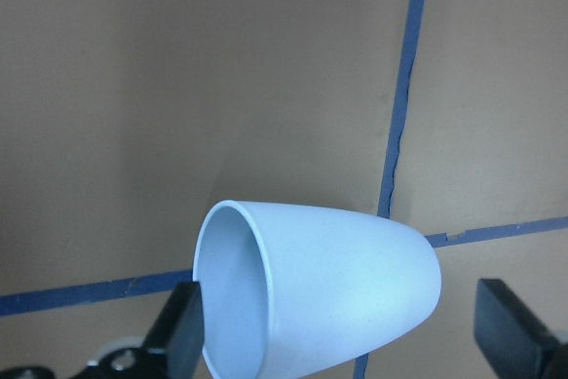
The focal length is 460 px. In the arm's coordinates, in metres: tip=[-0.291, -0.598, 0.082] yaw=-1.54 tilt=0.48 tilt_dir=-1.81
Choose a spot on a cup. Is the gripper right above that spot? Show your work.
Cup: pixel (311, 286)
Going straight down, the gripper lands at: (321, 277)
Gap right in the image ~ -0.005 m
Gap up in the image ~ -0.003 m
Image right, in the arm's axes = (cos(yaw), sin(yaw)) = (cos(-1.54), sin(-1.54)) = (0.031, -1.000)
Image up, in the arm's axes = (-sin(yaw), cos(yaw)) = (1.000, 0.031)
Move = gap right * image right + gap up * image up = -0.005 * (0.031, -1.000) + (-0.003) * (1.000, 0.031) = (-0.003, 0.005) m
Goal = tip + move = (-0.291, -0.598) + (-0.003, 0.005) = (-0.294, -0.593) m
Distance to move = sqrt((-0.003)**2 + 0.005**2) = 0.006 m
Lined up (within 0.02 m)? 0.006 < 0.02, so yes
